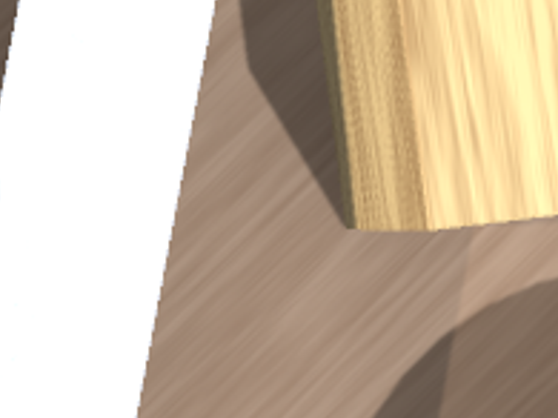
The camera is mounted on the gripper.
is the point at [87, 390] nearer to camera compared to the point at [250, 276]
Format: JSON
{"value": true}

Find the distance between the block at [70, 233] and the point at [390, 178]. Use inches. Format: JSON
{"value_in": 2.3}

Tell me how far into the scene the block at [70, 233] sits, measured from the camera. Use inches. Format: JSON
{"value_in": 6.7}

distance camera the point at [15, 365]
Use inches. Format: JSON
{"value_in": 6.6}

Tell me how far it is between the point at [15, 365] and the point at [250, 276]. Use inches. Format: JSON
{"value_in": 2.2}

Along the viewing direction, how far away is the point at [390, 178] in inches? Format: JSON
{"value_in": 6.4}

